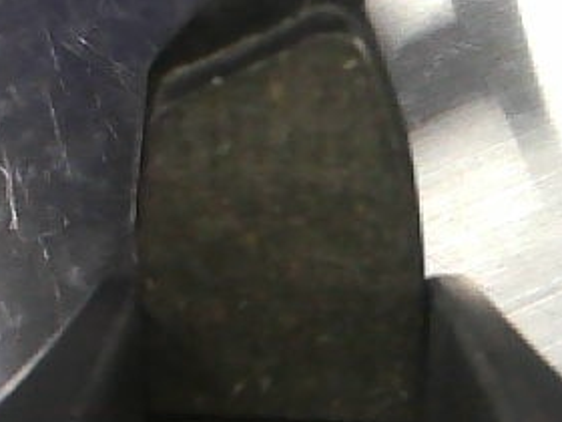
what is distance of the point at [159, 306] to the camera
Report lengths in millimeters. Roughly 119 mm.
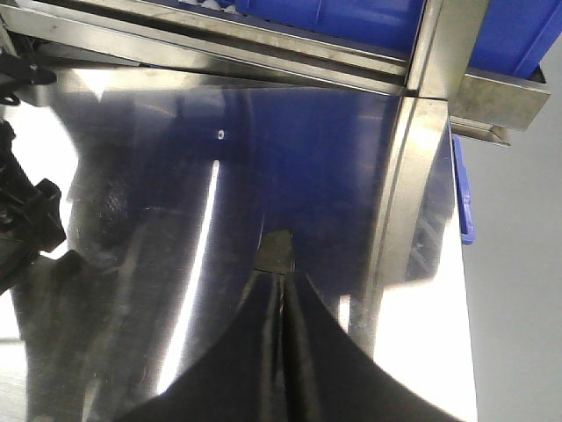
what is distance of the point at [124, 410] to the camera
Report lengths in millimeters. Roughly 309 mm.
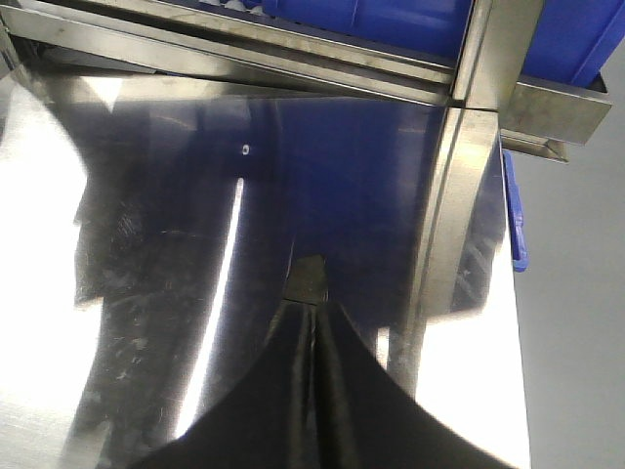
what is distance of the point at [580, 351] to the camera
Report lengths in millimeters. Roughly 1178 mm.
